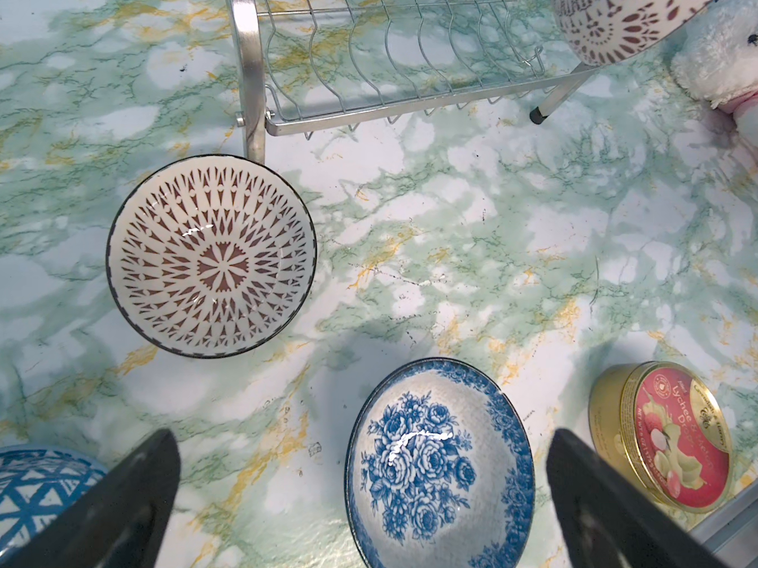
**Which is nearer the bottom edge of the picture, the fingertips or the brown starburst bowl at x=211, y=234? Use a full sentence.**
The fingertips are nearer the bottom of the picture than the brown starburst bowl at x=211, y=234.

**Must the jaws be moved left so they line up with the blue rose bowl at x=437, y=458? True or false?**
false

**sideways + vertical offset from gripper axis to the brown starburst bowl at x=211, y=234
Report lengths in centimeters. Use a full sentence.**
Aligning the claw with the brown starburst bowl at x=211, y=234 in gripper coordinates takes 10.0 cm left and 3.2 cm down.

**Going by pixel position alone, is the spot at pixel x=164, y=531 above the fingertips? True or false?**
False.

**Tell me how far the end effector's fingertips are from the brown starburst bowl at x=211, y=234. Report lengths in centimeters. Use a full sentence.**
The straight-line distance between the gripper tips and the brown starburst bowl at x=211, y=234 is 20.4 cm.

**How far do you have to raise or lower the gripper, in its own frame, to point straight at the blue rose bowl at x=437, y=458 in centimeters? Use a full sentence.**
In end-effector coordinates, the vertical delta from the gripper's pointing axis to the blue rose bowl at x=437, y=458 is 16.3 cm down.

